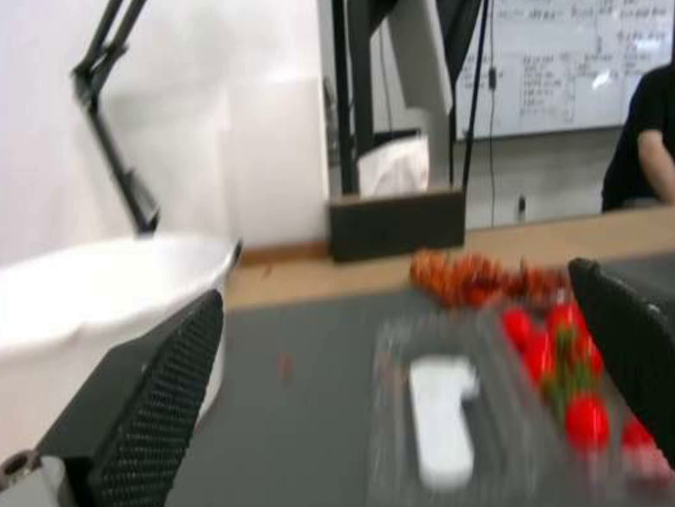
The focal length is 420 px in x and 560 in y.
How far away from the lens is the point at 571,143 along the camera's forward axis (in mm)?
2777

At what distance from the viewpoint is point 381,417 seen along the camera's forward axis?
34.1 centimetres

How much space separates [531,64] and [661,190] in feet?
3.86

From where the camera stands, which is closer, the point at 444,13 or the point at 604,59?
the point at 444,13

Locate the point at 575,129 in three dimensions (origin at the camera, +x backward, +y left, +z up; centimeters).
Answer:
(-262.4, -154.3, 60.1)

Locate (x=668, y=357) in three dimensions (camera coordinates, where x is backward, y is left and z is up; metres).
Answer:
(-0.078, -0.065, -0.015)

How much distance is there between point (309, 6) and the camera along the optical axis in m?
0.70

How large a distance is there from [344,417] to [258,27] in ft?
1.75

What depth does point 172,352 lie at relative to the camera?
3.77 inches

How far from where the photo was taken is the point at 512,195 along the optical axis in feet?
9.28

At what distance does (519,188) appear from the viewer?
2820 millimetres

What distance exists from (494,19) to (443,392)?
254.9cm

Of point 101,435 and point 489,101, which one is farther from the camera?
point 489,101

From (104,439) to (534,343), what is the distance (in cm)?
35.5

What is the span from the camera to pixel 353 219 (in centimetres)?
65.0

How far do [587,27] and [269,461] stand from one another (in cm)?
295.3

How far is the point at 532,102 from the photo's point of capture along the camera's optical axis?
2569 millimetres

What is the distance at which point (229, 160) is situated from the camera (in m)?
0.72

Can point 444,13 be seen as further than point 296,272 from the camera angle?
Yes

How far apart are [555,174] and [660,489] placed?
9.662 ft

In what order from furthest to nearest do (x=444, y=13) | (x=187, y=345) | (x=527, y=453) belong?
(x=444, y=13) > (x=527, y=453) > (x=187, y=345)

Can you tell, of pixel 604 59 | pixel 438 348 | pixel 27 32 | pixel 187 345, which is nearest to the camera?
pixel 187 345

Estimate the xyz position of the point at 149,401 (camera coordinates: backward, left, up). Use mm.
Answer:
(-86, 38, -22)
